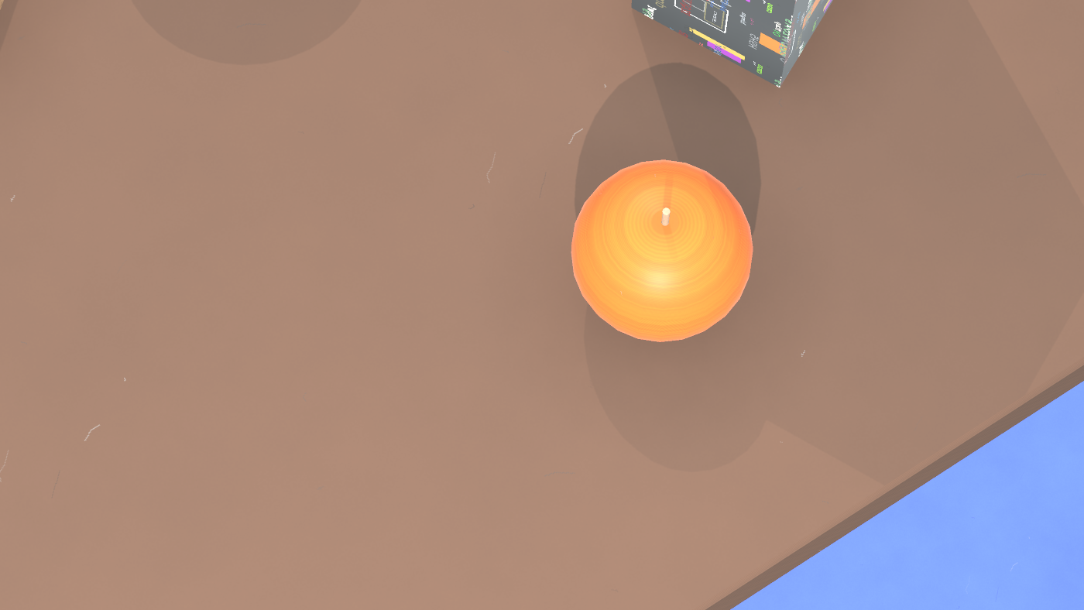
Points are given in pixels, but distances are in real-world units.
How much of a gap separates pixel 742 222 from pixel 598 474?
0.323 ft

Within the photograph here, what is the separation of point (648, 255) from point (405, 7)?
0.150 meters

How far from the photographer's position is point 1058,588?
2.130m

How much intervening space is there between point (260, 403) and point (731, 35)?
206mm

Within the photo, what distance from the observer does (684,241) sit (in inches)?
47.44

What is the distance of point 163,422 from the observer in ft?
4.073

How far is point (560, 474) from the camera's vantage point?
1.236 meters

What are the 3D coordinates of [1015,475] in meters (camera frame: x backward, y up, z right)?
(-2.152, -0.100, 0.278)

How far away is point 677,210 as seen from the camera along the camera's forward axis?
1.208 m

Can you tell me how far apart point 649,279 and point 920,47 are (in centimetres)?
15.2

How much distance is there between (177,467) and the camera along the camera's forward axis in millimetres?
1236

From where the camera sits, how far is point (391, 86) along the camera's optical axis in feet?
4.205

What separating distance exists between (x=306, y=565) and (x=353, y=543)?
17 mm

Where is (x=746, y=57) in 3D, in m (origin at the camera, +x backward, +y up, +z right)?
(-1.274, 0.086, 0.071)

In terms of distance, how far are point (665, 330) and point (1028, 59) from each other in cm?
17.5

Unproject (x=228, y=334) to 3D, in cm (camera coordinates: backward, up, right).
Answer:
(-125.2, -1.0, -10.7)

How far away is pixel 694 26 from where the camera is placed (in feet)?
4.183

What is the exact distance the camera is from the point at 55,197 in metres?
1.268
